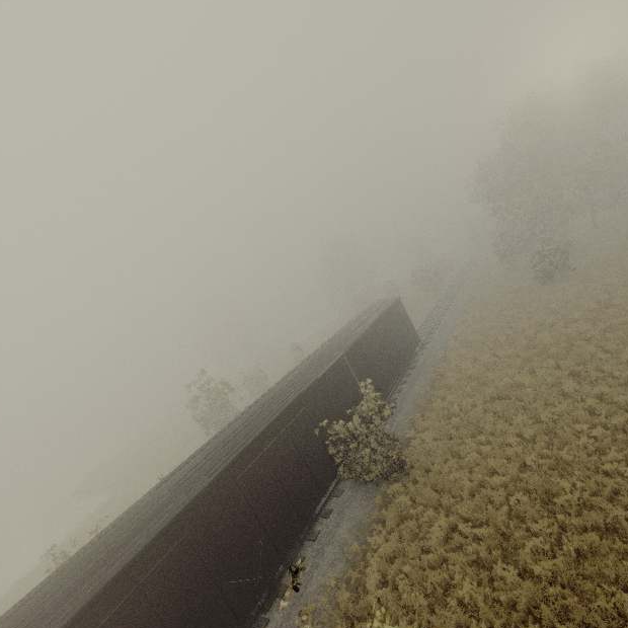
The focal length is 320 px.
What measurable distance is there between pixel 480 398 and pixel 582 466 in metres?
5.79

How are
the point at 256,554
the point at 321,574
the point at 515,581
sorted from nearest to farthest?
the point at 515,581, the point at 256,554, the point at 321,574

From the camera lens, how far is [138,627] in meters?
7.12

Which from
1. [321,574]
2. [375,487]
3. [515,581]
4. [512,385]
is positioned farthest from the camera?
[512,385]

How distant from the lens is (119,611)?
698 cm

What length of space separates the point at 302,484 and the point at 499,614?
639 centimetres

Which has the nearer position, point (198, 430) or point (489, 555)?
point (489, 555)

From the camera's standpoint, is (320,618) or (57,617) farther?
(320,618)

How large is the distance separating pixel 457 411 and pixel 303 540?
923 cm

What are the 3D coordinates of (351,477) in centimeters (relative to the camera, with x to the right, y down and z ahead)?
(145, 627, 1231)

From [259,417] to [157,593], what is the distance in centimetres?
560

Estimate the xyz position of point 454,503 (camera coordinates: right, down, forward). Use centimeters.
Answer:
(483, 656, 1113)

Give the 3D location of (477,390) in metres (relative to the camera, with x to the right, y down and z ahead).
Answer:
(8.29, 3.91, 16.49)

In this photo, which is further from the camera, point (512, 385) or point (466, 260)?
point (466, 260)

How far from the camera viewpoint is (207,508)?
9032 mm

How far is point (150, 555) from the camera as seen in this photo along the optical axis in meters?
7.73

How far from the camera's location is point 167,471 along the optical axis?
96.5 feet
